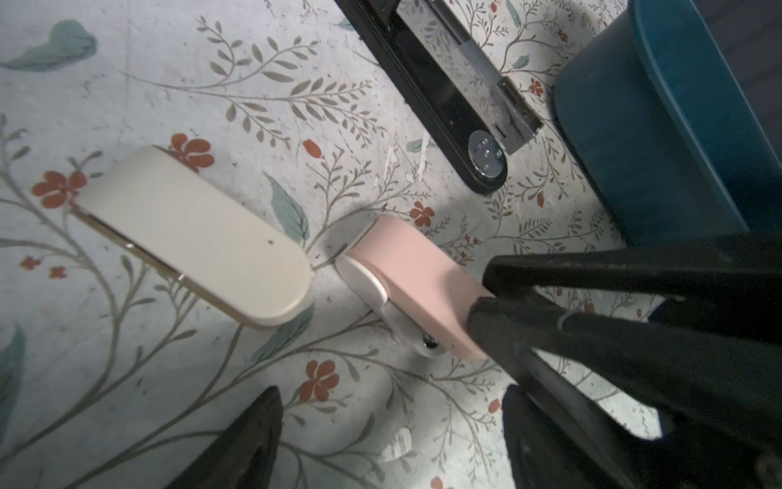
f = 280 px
Would it be a mistake to describe the small pink stapler seen at (416, 271) as being to the left of the small cream stapler seen at (194, 236) in this photo? Answer: yes
Was the camera aimed too far right to have the small cream stapler seen at (194, 236) centred? Answer: yes
